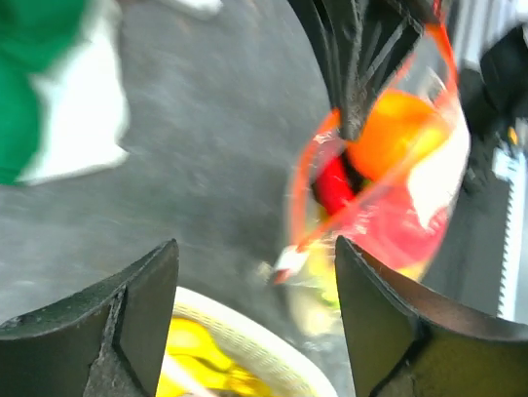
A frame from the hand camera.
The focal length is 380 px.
Operator: Give the lateral move that would center the gripper on the zip-top bag at x=399, y=189. Answer in inches. Return JSON. Positive means right.
Robot: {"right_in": 3.8}
Operator: Ignoring left-right and up-down, how far ahead of the fingers along the gripper's axis is the zip-top bag at x=399, y=189 in inches? Return JSON.
Robot: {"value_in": 3.6}
Operator: Looking down the gripper's axis, how far ahead of the tips is the white basket at x=264, y=340 in inches? Return JSON.
Robot: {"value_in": 1.3}
Operator: How far to the side of the end effector does the white basket at x=264, y=340 lie in inches? Return JSON. Use signs: + is right.
Robot: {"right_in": 0.2}
